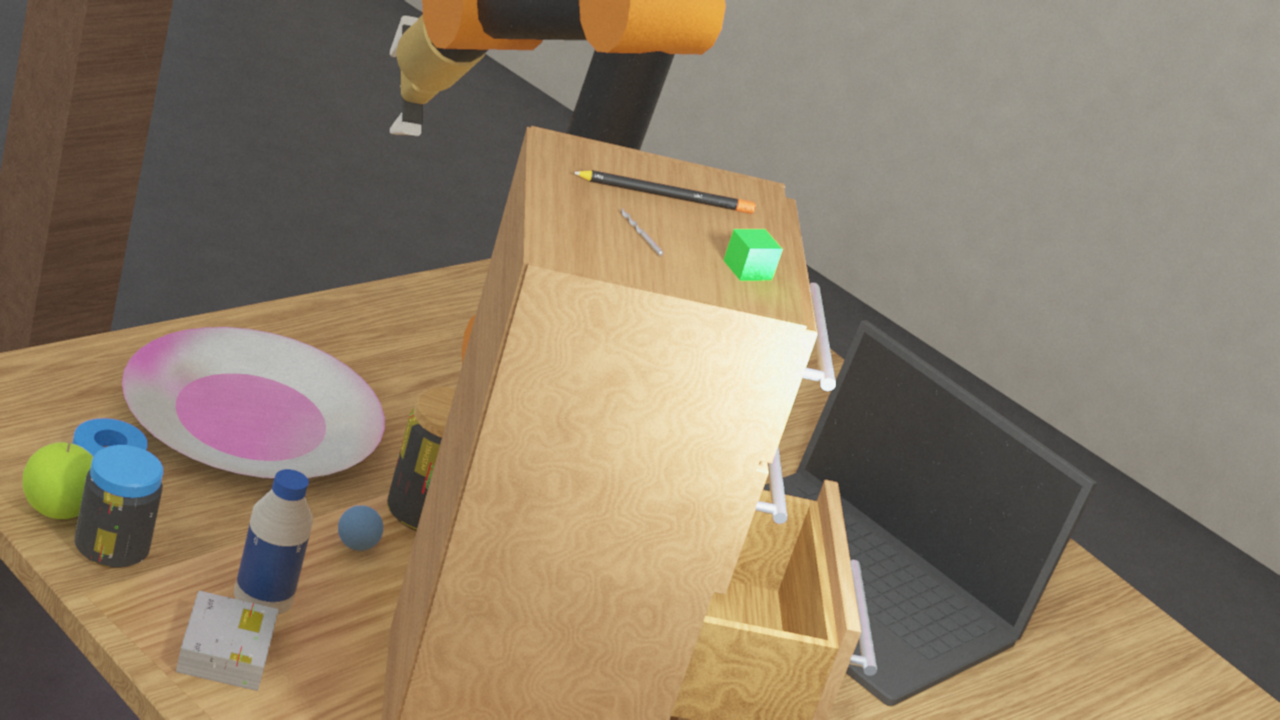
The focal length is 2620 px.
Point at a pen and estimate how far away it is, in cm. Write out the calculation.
Pixel: (668, 191)
Edges: (575, 172), (754, 208)
Size in pixels = √((754 − 575)² + (208 − 172)²) = 183 px
Actual size ≈ 14.6 cm
Depth = focal length × actual size / size in pixels = 2620 × 14.6 / 183 = 209.0 cm
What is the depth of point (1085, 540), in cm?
464.6
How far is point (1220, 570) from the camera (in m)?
4.682
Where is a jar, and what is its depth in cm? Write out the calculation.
Pixel: (119, 506)
Edges: (107, 566), (131, 446)
Size in pixels = √((131 − 107)² + (566 − 446)²) = 122 px
Actual size ≈ 10.8 cm
Depth = focal length × actual size / size in pixels = 2620 × 10.8 / 122 = 231.9 cm
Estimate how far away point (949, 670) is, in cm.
253.3
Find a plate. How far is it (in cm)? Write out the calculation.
Pixel: (253, 402)
Edges: (123, 376), (383, 429)
Size in pixels = √((383 − 123)² + (429 − 376)²) = 265 px
Actual size ≈ 26.0 cm
Depth = focal length × actual size / size in pixels = 2620 × 26.0 / 265 = 257.1 cm
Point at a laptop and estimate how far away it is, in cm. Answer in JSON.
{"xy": [936, 514], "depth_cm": 265.5}
